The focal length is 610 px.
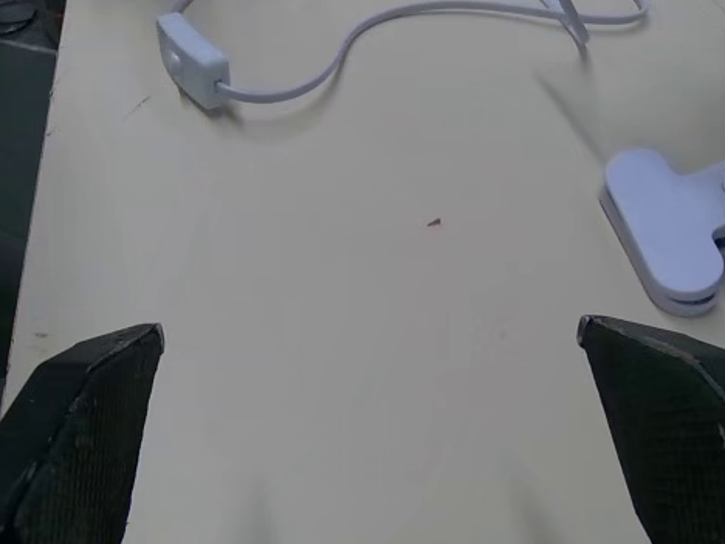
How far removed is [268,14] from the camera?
0.346 m

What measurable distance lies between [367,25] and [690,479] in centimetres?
31.5

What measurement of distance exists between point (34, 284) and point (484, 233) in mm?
181

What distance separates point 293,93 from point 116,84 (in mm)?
90

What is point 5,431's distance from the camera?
62 mm

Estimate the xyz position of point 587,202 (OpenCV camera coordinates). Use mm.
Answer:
(99, -31, 280)

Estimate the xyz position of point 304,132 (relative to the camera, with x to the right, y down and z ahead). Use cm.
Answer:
(-2.8, -6.6, 28.8)

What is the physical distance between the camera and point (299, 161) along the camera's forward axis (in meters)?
0.276

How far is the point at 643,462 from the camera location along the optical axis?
0.285ft

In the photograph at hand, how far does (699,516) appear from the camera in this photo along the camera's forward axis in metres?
0.075

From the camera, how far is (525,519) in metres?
0.186

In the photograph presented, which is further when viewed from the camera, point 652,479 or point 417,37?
point 417,37

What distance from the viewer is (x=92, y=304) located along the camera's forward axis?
22.1 cm

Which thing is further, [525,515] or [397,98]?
[397,98]

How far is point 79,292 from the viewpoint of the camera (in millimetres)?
224

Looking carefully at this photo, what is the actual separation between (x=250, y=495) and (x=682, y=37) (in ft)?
1.125
